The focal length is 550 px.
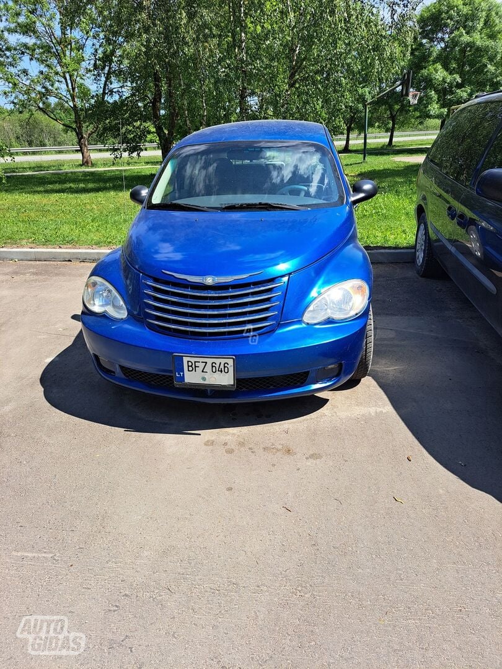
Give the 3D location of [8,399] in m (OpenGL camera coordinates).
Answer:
(-1.75, -0.47, -3.99)

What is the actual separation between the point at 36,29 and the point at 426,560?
28950mm

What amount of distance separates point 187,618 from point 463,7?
133 feet

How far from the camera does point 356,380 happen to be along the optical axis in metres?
4.00

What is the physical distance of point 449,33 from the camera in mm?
34656

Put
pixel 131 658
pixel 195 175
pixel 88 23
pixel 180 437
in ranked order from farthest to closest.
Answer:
pixel 88 23 → pixel 195 175 → pixel 180 437 → pixel 131 658

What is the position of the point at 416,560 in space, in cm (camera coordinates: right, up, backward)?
(73, -100, -244)

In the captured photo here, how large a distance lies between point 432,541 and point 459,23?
1554 inches

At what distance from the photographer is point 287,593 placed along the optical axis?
2291 millimetres

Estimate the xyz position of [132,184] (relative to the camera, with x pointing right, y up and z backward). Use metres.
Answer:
(-3.97, 5.05, -18.59)

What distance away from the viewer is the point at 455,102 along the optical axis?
32875 millimetres

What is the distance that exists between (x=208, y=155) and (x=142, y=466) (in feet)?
9.14

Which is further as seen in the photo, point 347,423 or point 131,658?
point 347,423

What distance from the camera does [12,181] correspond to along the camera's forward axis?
21.6m

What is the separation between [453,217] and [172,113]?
1566cm

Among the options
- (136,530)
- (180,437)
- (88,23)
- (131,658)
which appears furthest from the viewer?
(88,23)

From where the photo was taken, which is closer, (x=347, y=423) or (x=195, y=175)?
(x=347, y=423)

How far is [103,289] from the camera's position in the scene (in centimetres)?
374

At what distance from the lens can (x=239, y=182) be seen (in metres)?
4.41

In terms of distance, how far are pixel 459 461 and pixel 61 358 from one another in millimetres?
3209

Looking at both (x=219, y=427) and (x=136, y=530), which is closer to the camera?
(x=136, y=530)

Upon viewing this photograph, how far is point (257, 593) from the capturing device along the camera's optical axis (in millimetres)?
2291

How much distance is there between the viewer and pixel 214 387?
10.7ft
